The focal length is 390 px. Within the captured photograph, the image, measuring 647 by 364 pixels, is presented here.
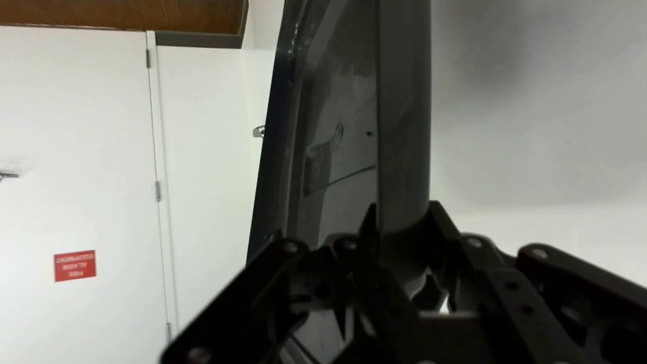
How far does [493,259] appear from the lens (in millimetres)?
117

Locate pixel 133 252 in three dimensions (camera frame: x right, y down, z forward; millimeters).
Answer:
(-1128, 417, 2305)

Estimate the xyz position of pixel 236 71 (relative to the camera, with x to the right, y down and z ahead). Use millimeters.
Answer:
(-600, -766, 2695)

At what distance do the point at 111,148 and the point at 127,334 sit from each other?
3.626 ft

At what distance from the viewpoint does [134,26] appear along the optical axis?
2.568m

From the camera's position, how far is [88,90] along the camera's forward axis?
242.4 cm

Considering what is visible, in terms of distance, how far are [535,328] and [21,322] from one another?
270.4 centimetres

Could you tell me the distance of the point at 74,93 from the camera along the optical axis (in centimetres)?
239.4

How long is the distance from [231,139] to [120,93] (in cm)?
74.2

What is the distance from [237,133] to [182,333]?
2581mm

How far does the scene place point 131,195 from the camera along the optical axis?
7.732 ft

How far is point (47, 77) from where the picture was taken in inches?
93.51

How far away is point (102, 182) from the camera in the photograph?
7.636 ft

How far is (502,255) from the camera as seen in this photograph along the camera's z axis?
0.418ft

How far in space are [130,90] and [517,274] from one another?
9.137 feet

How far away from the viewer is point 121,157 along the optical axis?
7.828ft

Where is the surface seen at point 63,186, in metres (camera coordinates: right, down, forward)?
(-1.511, 0.029, 2.267)

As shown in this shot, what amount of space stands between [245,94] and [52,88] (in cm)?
114.4
